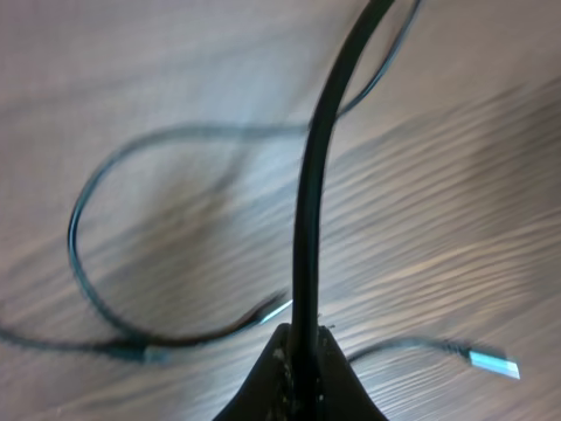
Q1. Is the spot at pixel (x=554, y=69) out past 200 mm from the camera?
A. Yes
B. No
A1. A

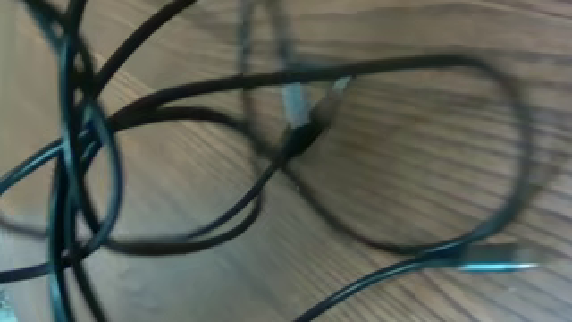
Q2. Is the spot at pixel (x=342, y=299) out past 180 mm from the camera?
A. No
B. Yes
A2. B

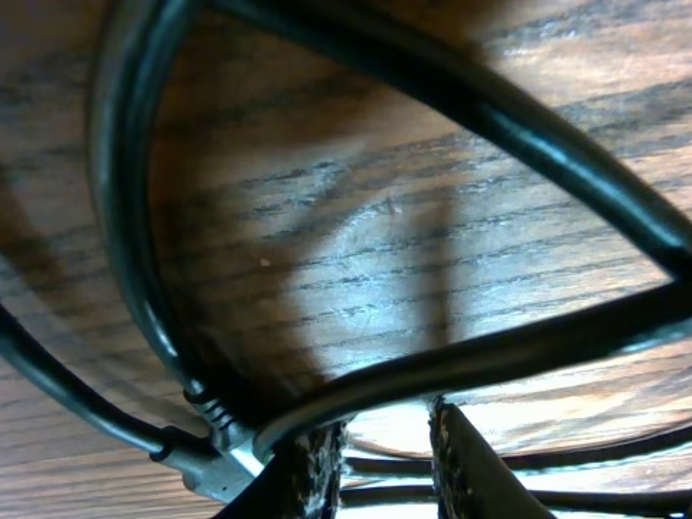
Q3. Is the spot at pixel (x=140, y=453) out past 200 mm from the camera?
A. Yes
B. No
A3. B

